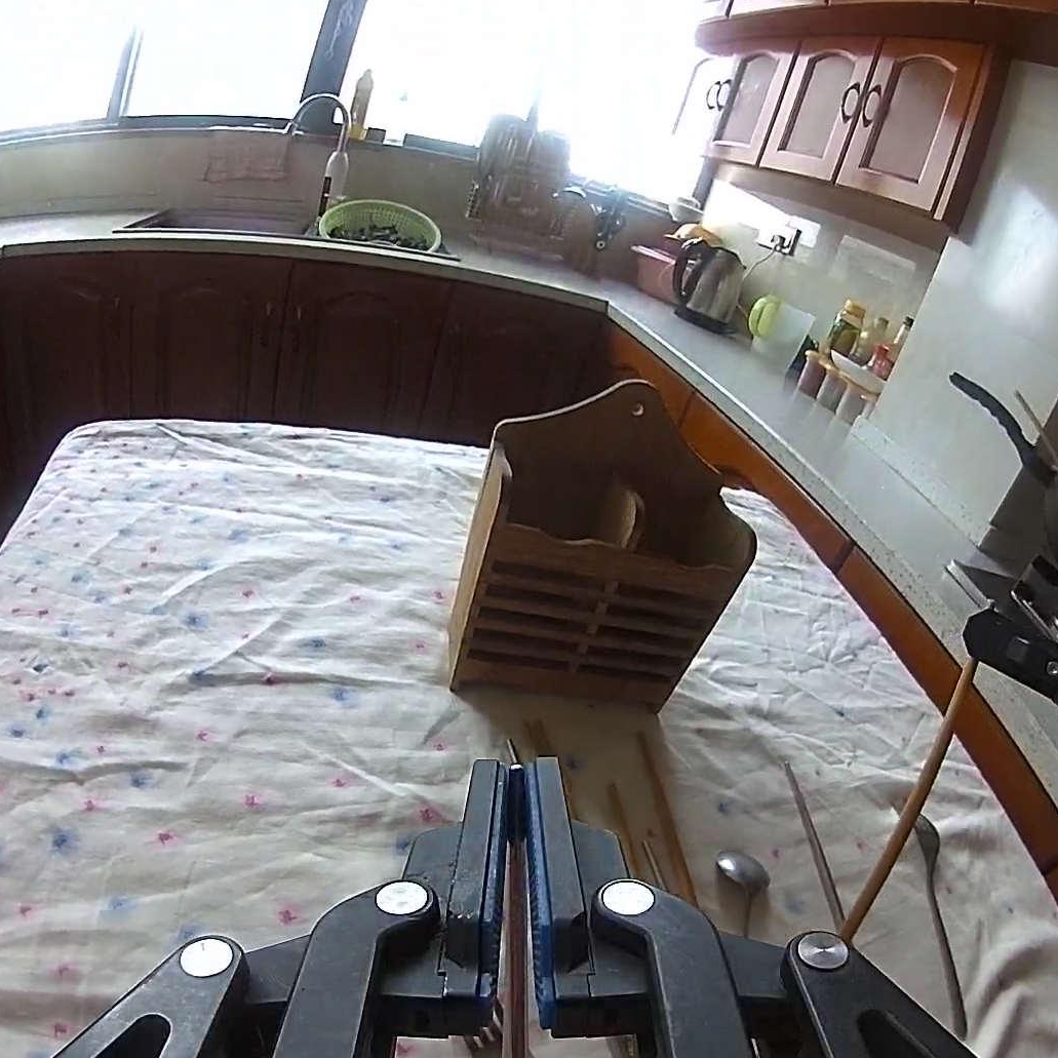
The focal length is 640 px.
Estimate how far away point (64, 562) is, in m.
0.355
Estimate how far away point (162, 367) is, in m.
1.189
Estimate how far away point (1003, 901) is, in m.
0.332
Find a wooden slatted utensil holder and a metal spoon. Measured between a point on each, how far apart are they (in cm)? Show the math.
Wooden slatted utensil holder: pixel (610, 555), depth: about 32.1 cm
Metal spoon: pixel (735, 865), depth: about 31.9 cm
Difference across the image: about 18.6 cm
Depth difference = 32.1 - 31.9 = 0.2 cm
Total distance = sqrt(difference across the image^2 + depth difference^2) = sqrt(18.6^2 + 0.2^2) = 18.6 cm
